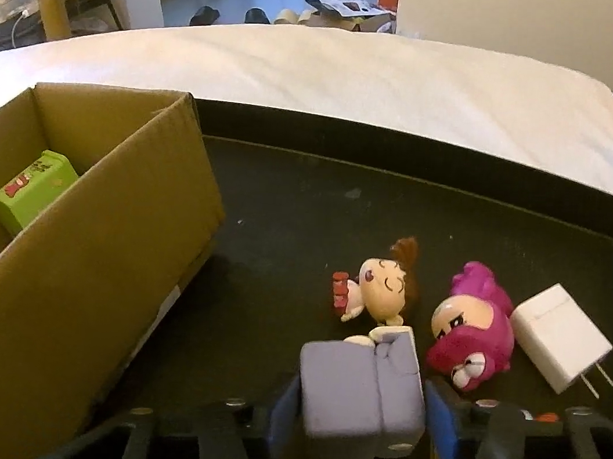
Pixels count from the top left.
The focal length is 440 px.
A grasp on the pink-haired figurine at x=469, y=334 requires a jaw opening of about 1.4 in.
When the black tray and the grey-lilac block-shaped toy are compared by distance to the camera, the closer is the grey-lilac block-shaped toy.
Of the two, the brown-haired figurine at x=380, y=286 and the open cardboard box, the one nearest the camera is the open cardboard box.
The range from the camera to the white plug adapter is 7.6 in.
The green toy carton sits 7.6 in from the camera.
